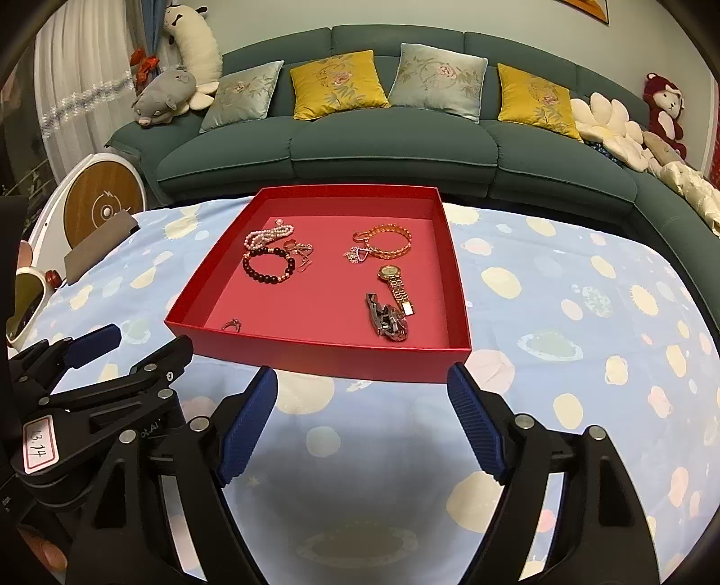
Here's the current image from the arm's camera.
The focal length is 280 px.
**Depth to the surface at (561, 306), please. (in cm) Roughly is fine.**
I'd say 24 cm.

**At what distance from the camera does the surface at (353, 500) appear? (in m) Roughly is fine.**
Maybe 0.14 m.

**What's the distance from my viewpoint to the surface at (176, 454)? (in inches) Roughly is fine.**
Somewhere near 2 in.

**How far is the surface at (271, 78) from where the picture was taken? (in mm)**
About 1022 mm.

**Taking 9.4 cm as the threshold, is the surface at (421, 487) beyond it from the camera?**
yep

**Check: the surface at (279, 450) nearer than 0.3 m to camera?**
yep

